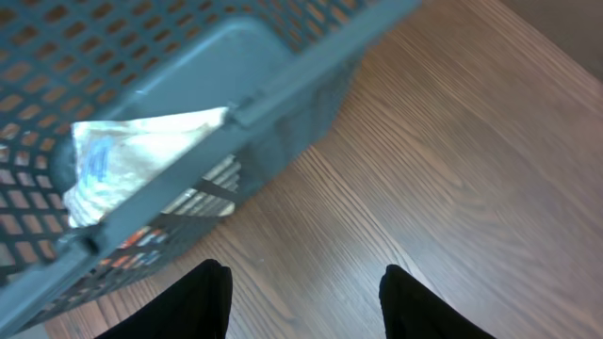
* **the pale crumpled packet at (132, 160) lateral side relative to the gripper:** left
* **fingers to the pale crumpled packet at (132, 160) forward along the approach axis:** 0.268 metres
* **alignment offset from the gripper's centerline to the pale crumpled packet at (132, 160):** left by 0.208 metres, down by 0.081 metres
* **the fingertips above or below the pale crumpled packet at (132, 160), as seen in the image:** below
